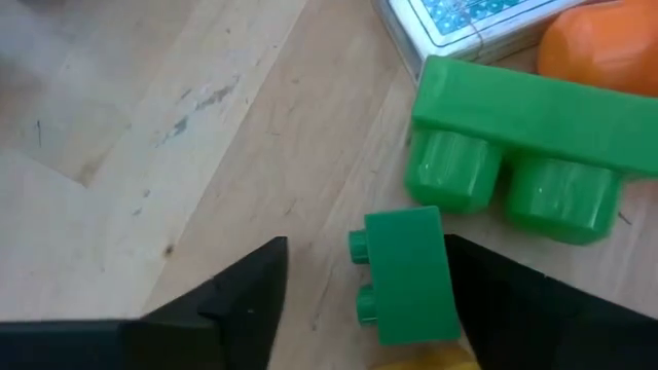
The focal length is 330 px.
(1) Looking at this shot, are the fingertips on the right side of the bigger green brick at pixel (535, 154)?
Solution: no
(2) To place the small green brick at pixel (406, 274) at the bigger green brick at pixel (535, 154), would a person move it down or up in the picture?
Solution: up
(3) State whether the bigger green brick at pixel (535, 154) lies to the right or left of the small green brick at pixel (406, 274) as seen in the image.
Solution: right
